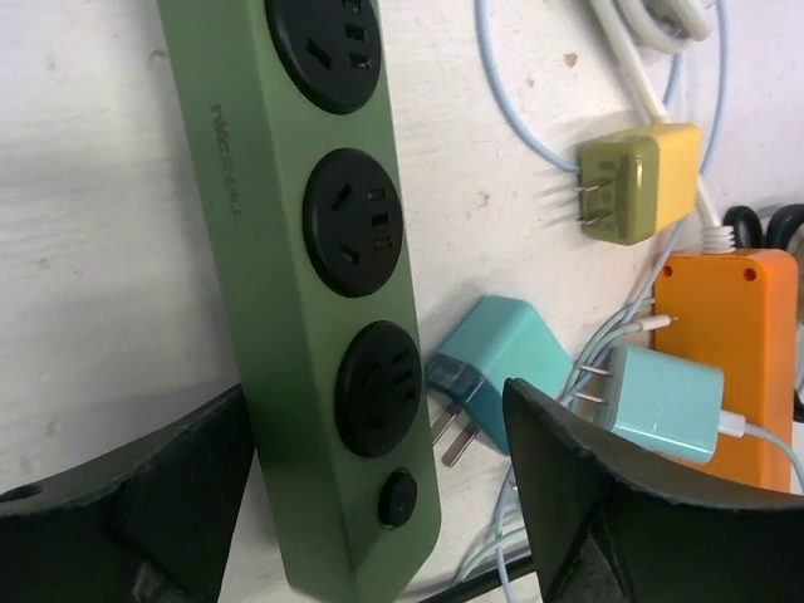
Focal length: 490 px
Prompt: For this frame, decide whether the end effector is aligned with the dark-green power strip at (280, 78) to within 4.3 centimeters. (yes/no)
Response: No.

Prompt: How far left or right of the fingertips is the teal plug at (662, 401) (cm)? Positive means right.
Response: 11.3

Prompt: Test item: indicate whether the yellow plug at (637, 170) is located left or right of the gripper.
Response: right

